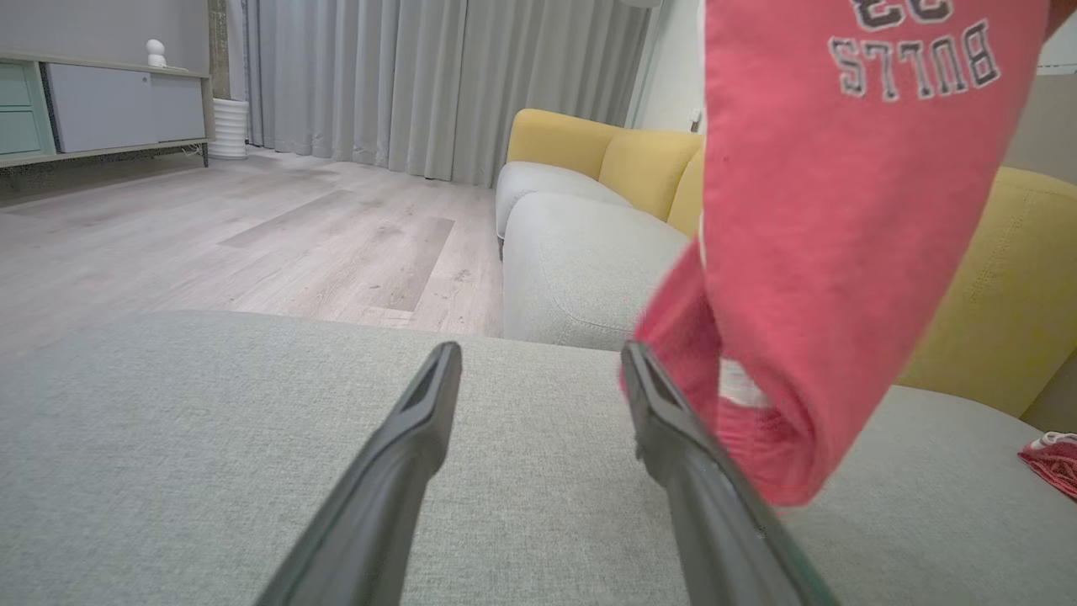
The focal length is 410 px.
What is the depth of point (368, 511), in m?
0.06
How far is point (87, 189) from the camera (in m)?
1.60
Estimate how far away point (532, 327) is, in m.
0.66
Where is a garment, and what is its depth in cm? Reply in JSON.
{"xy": [851, 210], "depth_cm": 14.3}
